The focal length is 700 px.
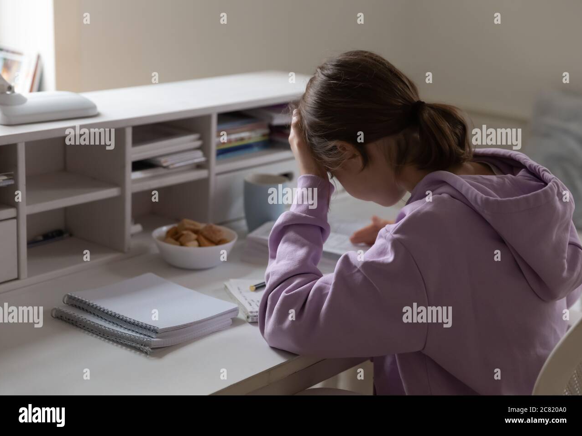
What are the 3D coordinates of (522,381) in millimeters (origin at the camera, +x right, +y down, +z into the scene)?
(341, 241, 1032)

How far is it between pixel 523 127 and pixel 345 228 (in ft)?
3.48

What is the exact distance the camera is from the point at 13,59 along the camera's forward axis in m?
3.07

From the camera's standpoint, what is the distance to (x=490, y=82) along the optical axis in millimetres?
2547

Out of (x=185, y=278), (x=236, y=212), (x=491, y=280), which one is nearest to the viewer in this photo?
(x=491, y=280)

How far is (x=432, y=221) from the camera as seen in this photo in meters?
0.99

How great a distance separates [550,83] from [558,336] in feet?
4.99

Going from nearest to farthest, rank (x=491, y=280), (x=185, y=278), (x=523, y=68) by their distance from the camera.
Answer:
(x=491, y=280) < (x=185, y=278) < (x=523, y=68)

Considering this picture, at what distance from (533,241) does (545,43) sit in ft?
5.22

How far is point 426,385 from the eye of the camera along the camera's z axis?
1066 mm

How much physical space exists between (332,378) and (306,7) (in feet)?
5.12

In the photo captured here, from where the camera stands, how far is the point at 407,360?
3.55ft

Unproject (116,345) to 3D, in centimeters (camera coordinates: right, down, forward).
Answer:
(-29, 21, 115)

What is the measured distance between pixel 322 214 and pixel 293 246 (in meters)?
0.09

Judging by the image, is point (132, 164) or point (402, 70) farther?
point (402, 70)

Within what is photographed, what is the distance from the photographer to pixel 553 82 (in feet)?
7.79

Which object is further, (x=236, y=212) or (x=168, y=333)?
(x=236, y=212)

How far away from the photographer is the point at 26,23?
9.81ft

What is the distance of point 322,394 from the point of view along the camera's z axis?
1.24m

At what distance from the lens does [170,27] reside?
9.38 feet

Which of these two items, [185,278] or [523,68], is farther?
[523,68]

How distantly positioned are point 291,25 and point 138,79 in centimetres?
68
